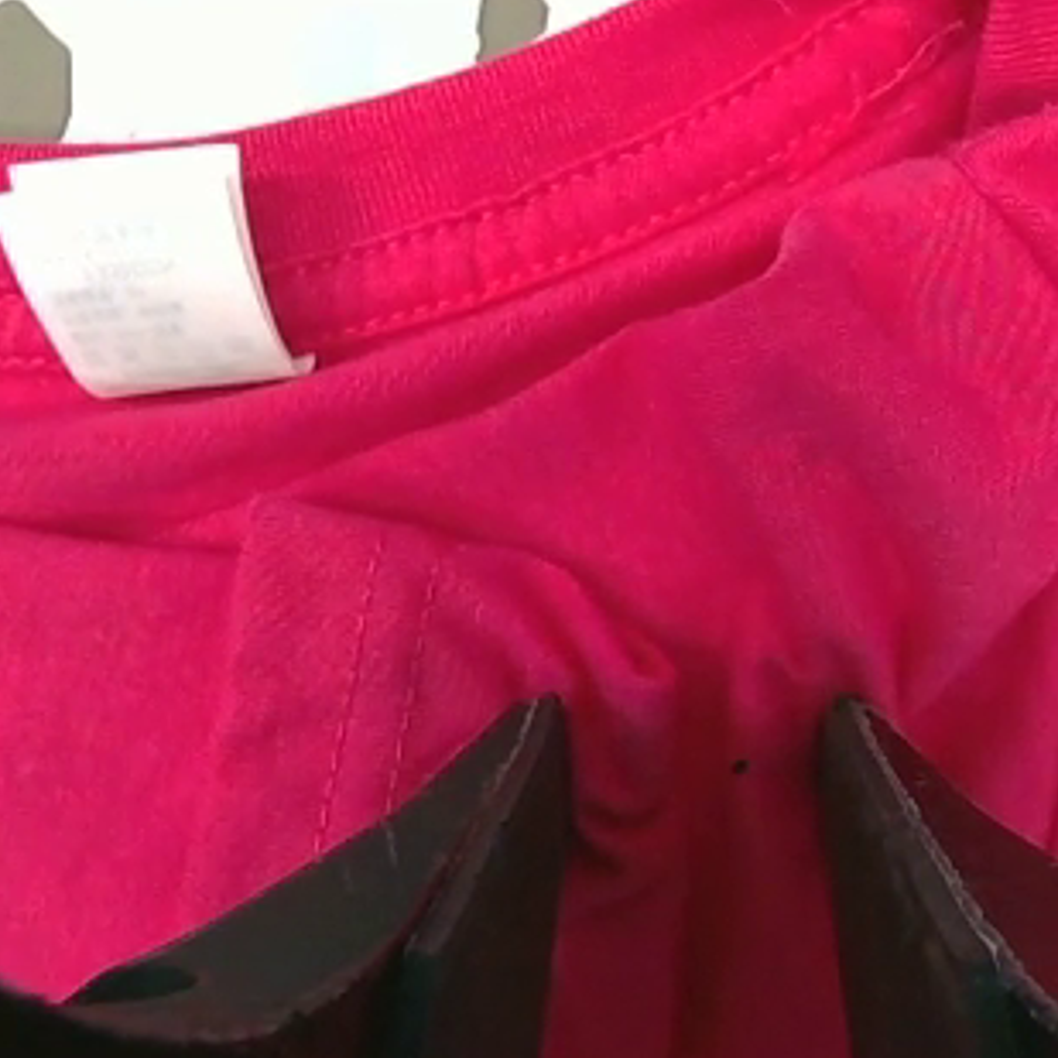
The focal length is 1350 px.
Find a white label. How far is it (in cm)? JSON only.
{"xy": [131, 248], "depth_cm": 14.0}
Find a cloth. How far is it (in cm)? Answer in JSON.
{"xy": [891, 316], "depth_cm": 13.4}
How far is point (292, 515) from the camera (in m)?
0.15
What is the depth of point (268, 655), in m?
0.15
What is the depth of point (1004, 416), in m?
0.14
